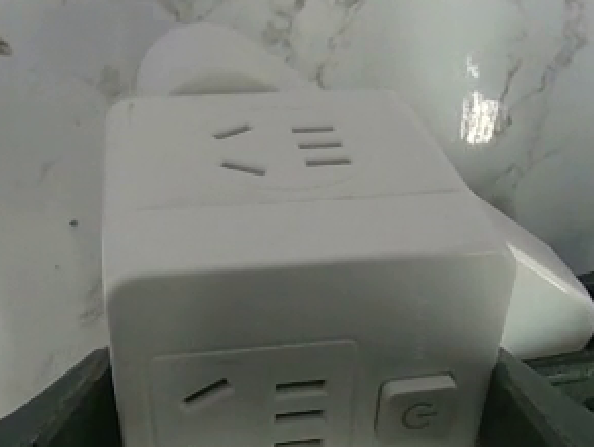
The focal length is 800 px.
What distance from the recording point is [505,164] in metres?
0.27

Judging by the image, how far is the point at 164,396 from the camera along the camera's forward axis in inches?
4.55

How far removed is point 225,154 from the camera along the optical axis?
0.440 ft

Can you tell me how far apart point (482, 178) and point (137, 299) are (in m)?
0.18

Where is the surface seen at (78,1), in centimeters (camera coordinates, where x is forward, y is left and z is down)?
(20.7, 5.5, -5.6)

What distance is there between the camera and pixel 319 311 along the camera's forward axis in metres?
0.11

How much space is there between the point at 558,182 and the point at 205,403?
194mm

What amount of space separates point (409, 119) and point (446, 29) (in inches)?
4.26

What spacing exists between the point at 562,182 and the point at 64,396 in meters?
0.21

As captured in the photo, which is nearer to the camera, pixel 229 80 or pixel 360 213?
pixel 360 213

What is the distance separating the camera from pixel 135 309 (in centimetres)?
10.8

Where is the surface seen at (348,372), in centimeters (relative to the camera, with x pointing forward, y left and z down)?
(11.9, -0.8, 2.2)

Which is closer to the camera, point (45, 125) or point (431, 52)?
point (45, 125)

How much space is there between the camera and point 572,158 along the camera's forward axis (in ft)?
0.91

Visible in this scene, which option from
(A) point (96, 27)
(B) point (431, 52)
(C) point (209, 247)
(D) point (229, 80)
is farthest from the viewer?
(B) point (431, 52)

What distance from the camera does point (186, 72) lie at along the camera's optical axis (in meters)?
0.17

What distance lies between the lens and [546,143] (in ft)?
0.89

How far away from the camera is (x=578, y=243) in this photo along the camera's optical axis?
0.29m

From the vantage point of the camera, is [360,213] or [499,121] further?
[499,121]

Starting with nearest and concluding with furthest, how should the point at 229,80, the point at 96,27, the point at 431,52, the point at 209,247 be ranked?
the point at 209,247 → the point at 229,80 → the point at 96,27 → the point at 431,52

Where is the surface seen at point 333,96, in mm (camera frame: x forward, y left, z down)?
(157, -7, -24)

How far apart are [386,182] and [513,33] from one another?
0.15 meters

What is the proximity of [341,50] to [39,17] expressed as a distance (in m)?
0.08
